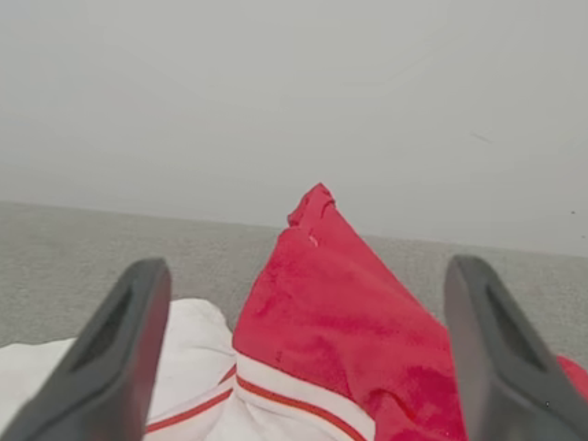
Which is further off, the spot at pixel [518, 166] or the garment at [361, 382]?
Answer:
The spot at pixel [518, 166]
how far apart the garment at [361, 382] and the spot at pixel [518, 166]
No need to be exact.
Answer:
36 cm
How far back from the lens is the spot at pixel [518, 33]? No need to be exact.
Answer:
52 cm
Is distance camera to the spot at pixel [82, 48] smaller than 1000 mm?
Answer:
Yes
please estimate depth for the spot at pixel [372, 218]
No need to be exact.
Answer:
62 cm
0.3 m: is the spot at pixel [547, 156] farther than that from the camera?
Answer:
Yes
